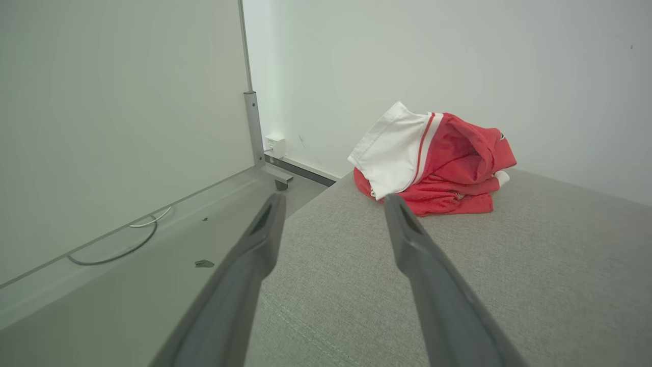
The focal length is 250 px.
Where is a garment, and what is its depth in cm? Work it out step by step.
Position in the image: (433, 158)
Endpoints: (361, 140), (500, 186)
Size in pixels = √((500 - 361)² + (186 - 140)²) = 146 px
Actual size ≈ 21.0 cm
Distance = focal length × actual size / size in pixels = 250 × 21.0 / 146 = 36.0 cm
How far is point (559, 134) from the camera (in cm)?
55.9
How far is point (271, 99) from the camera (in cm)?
105.7
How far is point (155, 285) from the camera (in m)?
0.654
